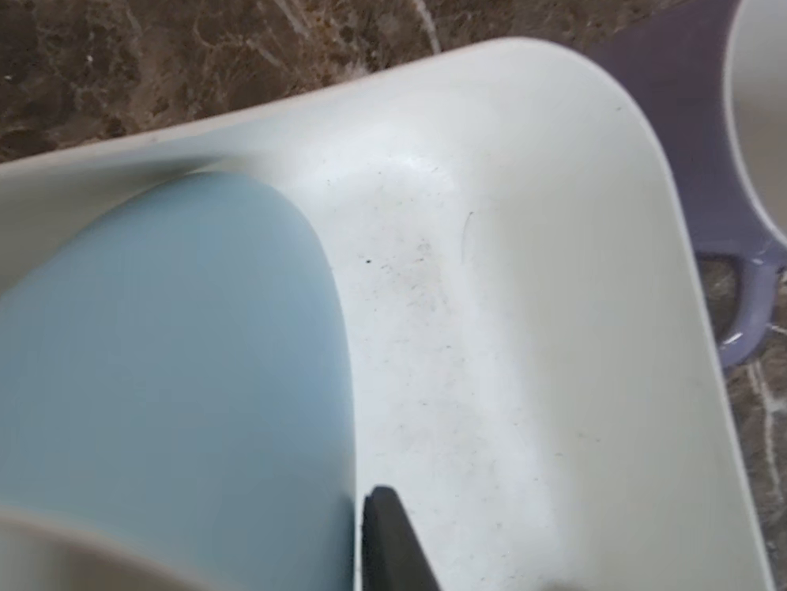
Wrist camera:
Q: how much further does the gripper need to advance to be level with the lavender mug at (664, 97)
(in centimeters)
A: approx. 9.6 centimeters
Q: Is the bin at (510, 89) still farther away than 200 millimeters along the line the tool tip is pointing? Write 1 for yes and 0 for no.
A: 0
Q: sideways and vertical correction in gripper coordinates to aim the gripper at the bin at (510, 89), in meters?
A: 0.057 meters to the right / 0.050 meters up
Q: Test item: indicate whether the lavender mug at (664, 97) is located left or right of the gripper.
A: right
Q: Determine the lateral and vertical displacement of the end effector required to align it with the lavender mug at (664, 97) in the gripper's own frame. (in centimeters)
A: 10.7 centimeters to the right / 4.6 centimeters up
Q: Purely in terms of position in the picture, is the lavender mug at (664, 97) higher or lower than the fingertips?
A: higher
